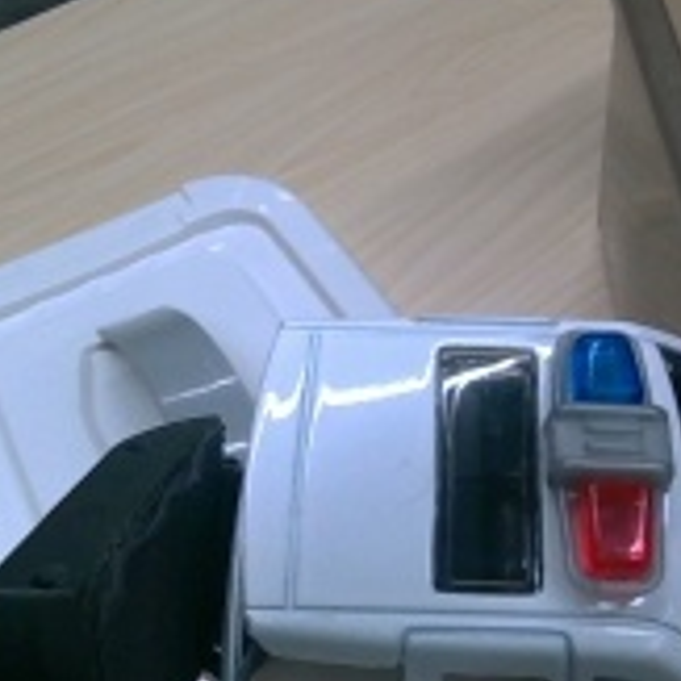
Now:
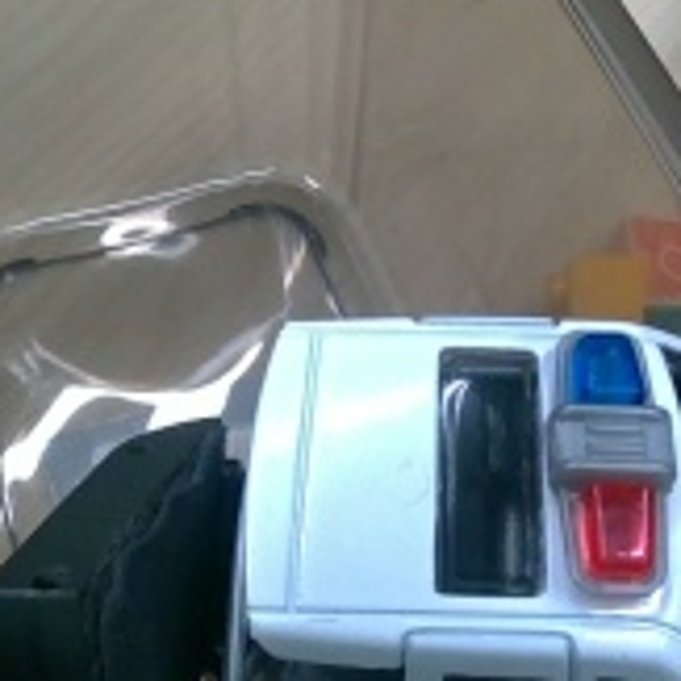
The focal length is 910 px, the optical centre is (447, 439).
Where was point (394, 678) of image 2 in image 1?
moved
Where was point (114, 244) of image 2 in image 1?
out of view
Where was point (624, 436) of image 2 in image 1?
moved
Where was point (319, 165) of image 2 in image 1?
out of view
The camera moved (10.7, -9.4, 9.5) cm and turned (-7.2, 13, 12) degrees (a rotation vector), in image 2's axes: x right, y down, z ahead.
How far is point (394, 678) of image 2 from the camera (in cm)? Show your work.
Same point in image 1: it moved, so can't triangulate
Estimated depth ≈ 8.0 cm
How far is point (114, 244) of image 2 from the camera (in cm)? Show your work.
Same point in image 1: out of view, so can't triangulate
Estimated depth ≈ 26.9 cm
